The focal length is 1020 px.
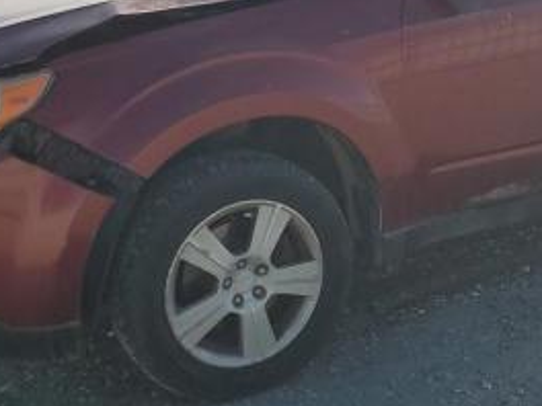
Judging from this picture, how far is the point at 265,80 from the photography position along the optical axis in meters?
3.03

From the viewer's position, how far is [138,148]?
9.47 feet

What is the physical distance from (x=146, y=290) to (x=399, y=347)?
1.01m

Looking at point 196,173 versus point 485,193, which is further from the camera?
point 485,193

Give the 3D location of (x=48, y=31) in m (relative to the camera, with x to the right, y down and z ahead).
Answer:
(-0.64, -0.49, 2.96)

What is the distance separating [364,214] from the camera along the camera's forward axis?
3.41 metres

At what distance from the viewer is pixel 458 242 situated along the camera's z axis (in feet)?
14.5

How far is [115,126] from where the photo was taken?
287cm

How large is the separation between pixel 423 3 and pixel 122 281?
130cm

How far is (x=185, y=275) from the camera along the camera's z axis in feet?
10.2

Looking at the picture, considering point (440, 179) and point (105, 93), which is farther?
point (440, 179)

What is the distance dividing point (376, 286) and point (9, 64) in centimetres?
180

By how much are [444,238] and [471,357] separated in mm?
411

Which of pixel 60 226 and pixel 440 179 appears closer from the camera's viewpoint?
pixel 60 226

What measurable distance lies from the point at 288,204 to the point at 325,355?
670mm

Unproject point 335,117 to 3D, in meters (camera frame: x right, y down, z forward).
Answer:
(0.20, -0.27, 3.15)

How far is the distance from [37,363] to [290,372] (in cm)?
89

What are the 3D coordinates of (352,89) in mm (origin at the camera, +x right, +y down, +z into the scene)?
(254, -357, 3164)

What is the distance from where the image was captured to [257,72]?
3.02 metres

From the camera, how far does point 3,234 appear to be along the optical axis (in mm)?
2854

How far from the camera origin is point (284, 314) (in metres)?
3.28
